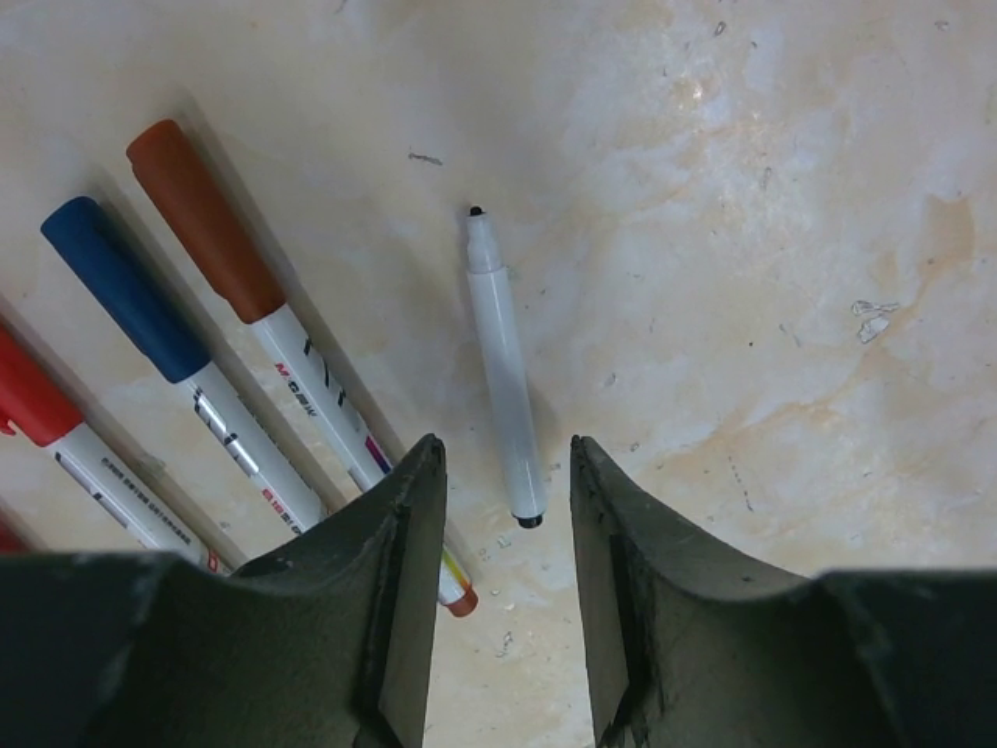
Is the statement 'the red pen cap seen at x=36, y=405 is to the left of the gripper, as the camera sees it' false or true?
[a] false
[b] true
[b]
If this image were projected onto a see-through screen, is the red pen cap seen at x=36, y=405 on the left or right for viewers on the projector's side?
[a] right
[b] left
[b]
